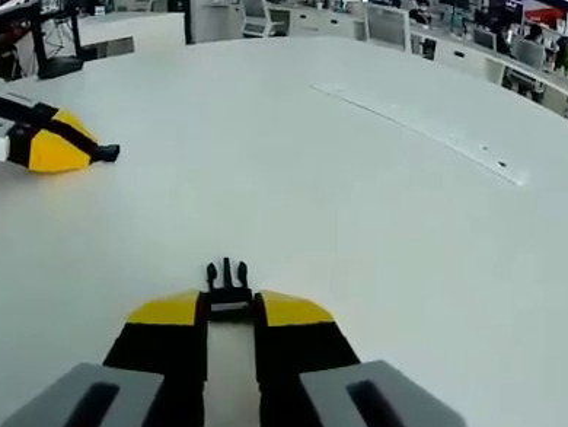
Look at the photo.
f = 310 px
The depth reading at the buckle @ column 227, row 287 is 0.137 metres.
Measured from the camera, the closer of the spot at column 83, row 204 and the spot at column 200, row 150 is the spot at column 83, row 204.
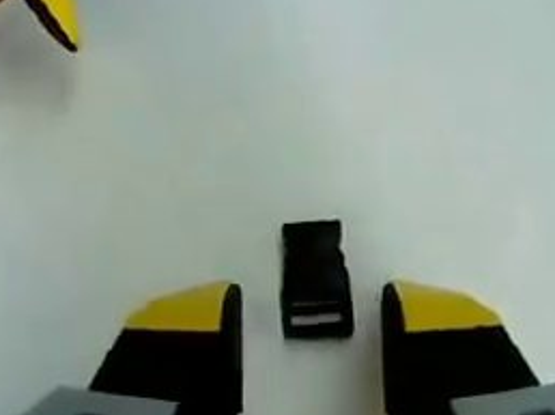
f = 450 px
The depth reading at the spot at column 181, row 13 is 0.285 metres.
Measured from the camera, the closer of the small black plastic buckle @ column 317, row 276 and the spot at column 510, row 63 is the small black plastic buckle @ column 317, row 276.
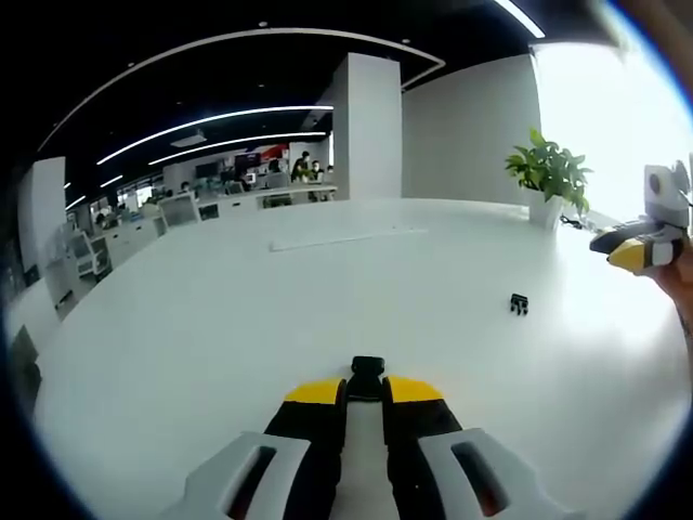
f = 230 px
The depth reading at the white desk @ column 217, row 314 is 0.181 metres.
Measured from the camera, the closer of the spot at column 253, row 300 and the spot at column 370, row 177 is the spot at column 253, row 300.
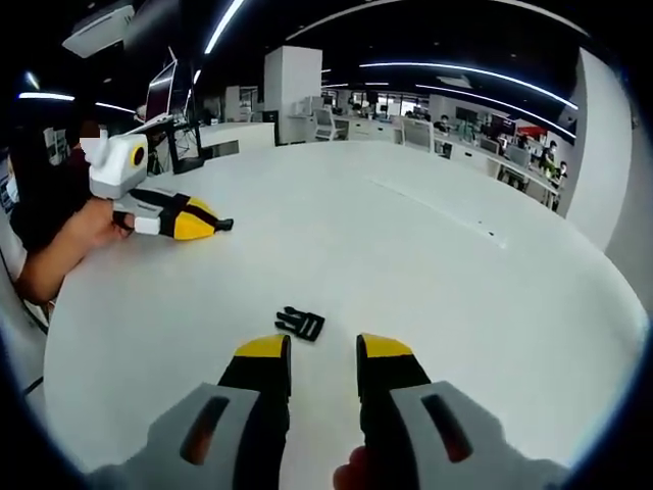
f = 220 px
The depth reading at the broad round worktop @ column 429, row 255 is 0.217 metres.
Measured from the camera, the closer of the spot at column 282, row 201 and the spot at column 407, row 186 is the spot at column 282, row 201.
